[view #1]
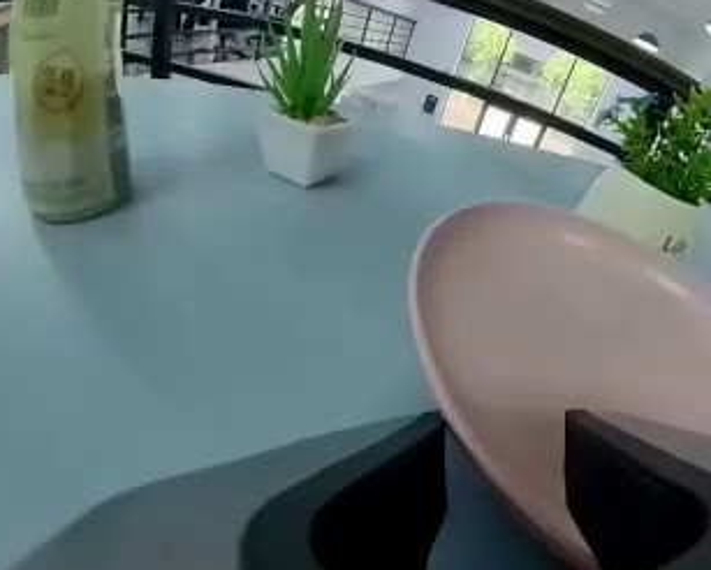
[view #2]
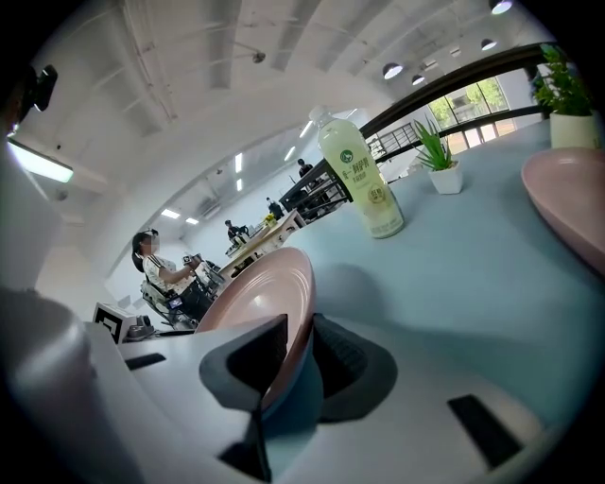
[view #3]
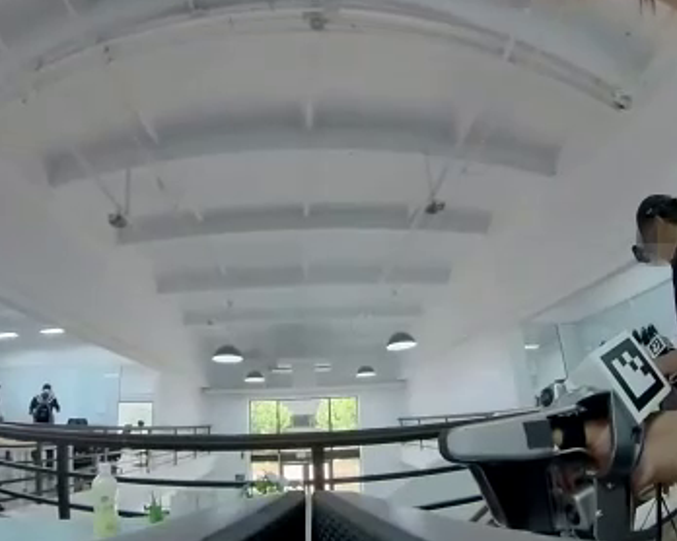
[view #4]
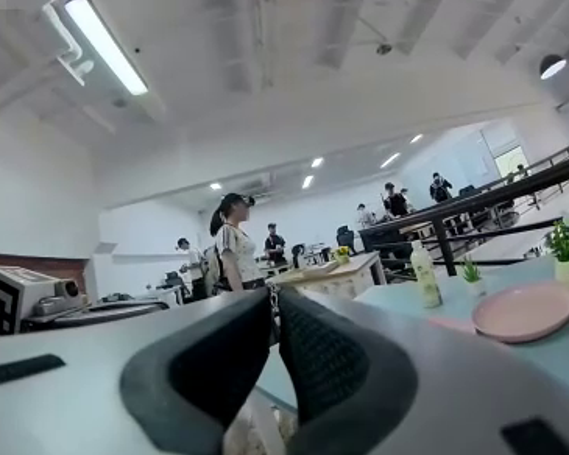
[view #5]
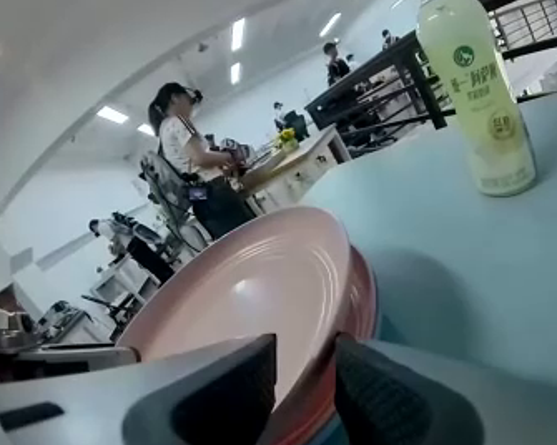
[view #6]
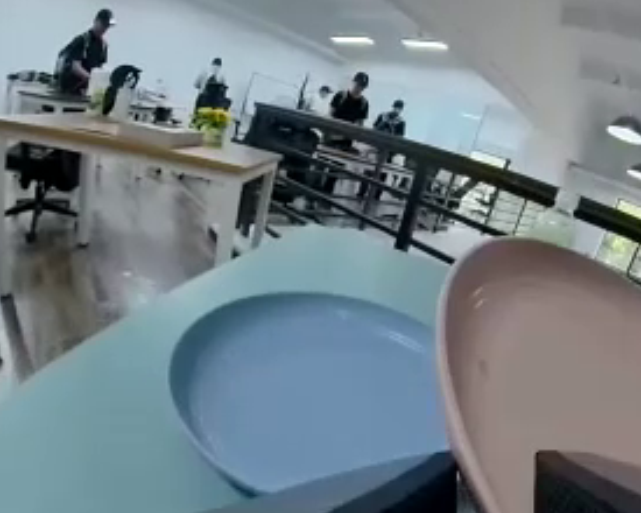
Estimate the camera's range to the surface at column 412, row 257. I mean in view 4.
About 735mm.
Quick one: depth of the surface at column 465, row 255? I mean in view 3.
About 5222mm.
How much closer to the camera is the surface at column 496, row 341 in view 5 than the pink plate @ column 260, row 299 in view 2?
86mm.
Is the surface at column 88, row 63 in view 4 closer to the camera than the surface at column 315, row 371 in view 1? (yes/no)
No.
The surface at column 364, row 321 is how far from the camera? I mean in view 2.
About 127mm.
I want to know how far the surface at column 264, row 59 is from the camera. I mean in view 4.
About 2464mm.
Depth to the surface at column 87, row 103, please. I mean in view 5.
About 1903mm.
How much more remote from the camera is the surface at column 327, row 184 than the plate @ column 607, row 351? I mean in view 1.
About 127mm.
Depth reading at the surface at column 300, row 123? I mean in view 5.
About 4050mm.
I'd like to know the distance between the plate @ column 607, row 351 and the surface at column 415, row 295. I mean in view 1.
About 96mm.
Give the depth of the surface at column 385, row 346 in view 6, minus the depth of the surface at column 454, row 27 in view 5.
221mm.
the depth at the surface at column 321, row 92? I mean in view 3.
About 2588mm.
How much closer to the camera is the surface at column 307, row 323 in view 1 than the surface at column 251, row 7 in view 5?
1801mm.
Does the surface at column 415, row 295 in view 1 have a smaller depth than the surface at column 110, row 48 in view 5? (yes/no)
Yes.
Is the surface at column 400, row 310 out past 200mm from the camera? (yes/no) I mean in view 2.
No.
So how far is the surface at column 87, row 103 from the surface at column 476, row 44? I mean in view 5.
About 2775mm.
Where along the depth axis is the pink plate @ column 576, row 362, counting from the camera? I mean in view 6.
About 141mm.
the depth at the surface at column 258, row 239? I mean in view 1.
About 201mm.
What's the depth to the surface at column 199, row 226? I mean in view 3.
About 3916mm.
